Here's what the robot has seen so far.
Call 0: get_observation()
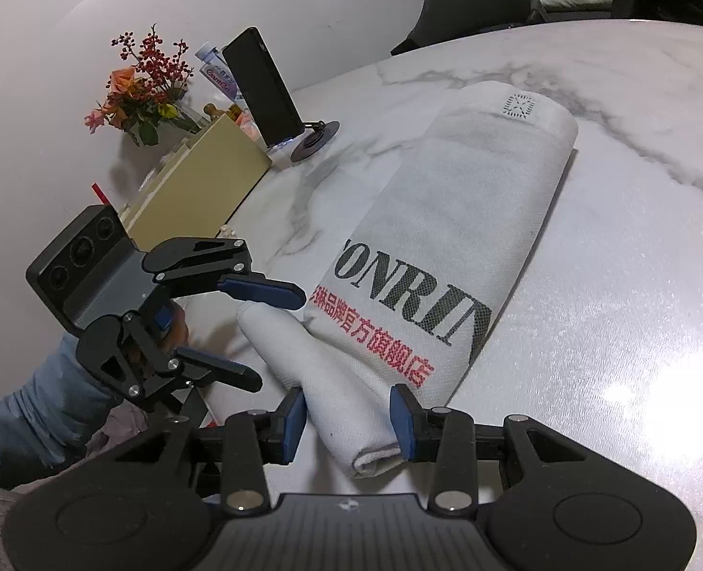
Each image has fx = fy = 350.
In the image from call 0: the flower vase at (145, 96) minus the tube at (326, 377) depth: 435 mm
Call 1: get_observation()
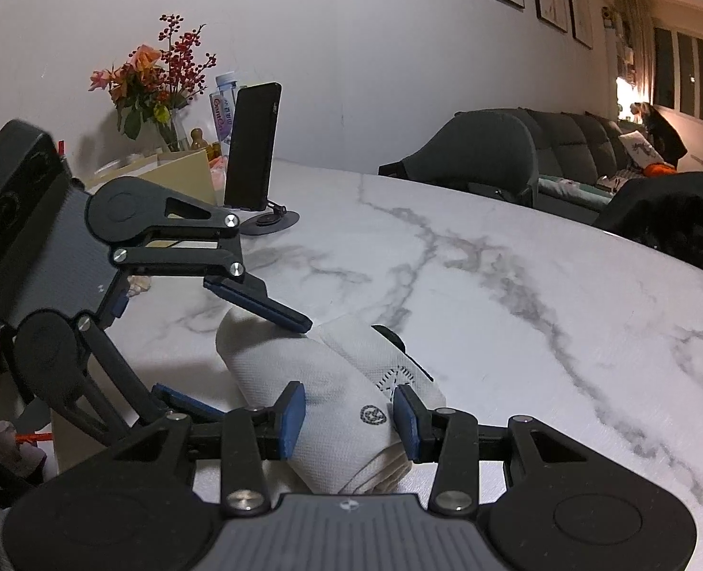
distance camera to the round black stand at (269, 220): 482 mm
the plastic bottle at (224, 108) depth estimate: 465 mm
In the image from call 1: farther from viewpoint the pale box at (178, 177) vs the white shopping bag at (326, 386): The pale box
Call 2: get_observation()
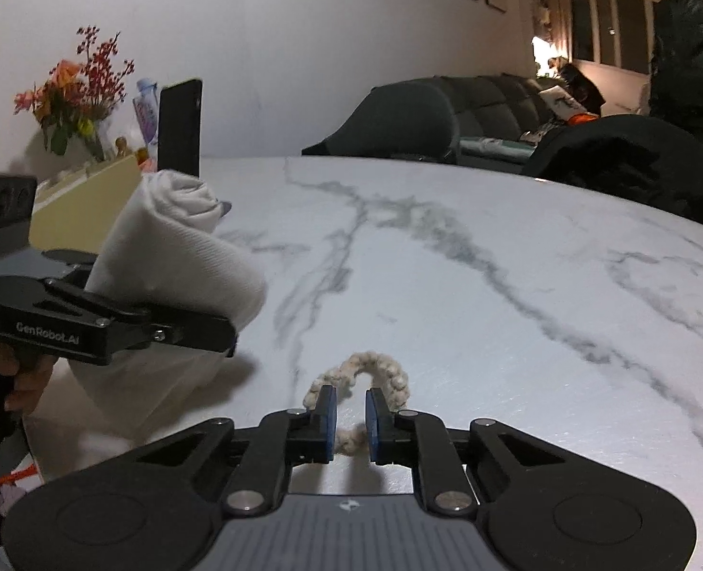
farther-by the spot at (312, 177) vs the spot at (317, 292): 249 mm
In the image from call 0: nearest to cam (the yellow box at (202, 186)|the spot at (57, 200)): The yellow box at (202, 186)
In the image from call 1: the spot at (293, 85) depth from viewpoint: 899 mm
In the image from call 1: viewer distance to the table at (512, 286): 291 mm
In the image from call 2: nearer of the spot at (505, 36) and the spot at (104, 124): The spot at (104, 124)
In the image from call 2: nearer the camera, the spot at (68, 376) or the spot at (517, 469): The spot at (517, 469)
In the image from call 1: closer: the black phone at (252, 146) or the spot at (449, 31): The black phone at (252, 146)
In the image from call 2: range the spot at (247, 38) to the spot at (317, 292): 1018 mm
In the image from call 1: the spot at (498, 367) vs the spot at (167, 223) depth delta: 47 mm
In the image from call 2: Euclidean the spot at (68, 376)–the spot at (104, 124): 688 mm
